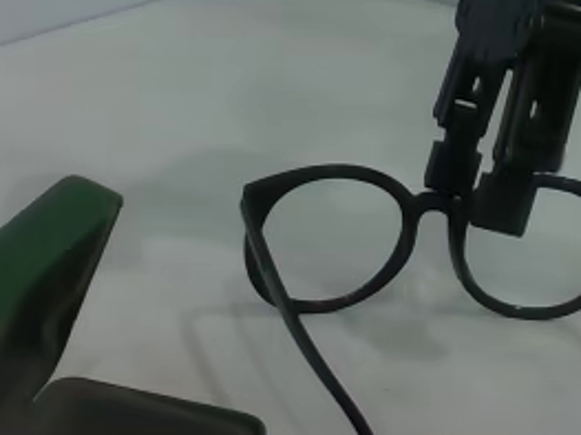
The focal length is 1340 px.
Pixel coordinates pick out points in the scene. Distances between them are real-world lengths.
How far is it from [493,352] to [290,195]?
0.463 ft

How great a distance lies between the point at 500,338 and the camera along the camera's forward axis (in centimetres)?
47.7

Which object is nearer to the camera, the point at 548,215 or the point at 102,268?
the point at 102,268

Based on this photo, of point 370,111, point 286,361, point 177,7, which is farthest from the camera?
point 177,7

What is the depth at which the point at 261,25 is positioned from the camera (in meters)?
0.828

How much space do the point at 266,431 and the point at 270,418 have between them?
0.030 m

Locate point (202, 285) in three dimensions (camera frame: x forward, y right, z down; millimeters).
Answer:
(488, -32, 25)

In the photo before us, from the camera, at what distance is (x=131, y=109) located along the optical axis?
65.2 cm

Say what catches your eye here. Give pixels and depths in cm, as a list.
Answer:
- lenses (546, 261): 54.3 cm

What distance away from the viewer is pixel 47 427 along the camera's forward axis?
1.213 feet

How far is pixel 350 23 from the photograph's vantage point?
85.6 centimetres

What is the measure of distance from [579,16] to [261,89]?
1.054 ft

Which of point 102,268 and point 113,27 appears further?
point 113,27

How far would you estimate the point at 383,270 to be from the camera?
485mm

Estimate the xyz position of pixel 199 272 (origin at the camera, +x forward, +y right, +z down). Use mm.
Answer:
(498, -33, 20)

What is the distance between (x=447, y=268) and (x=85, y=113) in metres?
0.207

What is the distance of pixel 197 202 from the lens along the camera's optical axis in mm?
559

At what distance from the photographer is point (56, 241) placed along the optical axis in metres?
0.324
